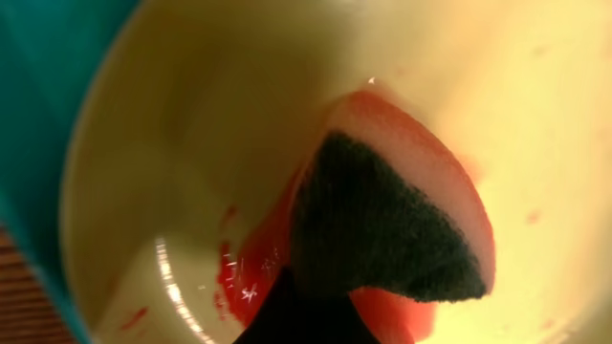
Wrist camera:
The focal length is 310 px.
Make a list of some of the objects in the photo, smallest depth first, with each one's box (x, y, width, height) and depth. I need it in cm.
- teal cloth: [0, 0, 138, 343]; 7.2 cm
- white bowl: [61, 0, 551, 344]; 8.0 cm

